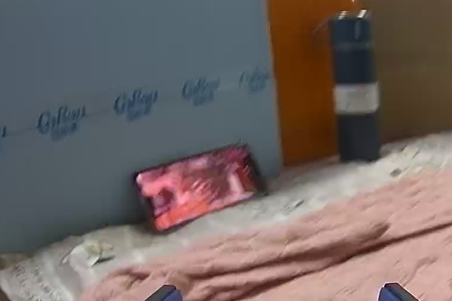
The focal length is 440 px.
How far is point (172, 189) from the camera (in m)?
0.479
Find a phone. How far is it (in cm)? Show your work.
Position in the image: (183, 190)
Edges: (189, 157), (210, 212)
Span in the image = sqrt((210 - 189)^2 + (212 - 157)^2) = 59 px
Real span: about 7.0 cm
Depth = focal length * real span / span in the image = 440 * 7.0 / 59 = 52.2 cm
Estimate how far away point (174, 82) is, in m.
0.486
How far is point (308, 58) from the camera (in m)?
0.639
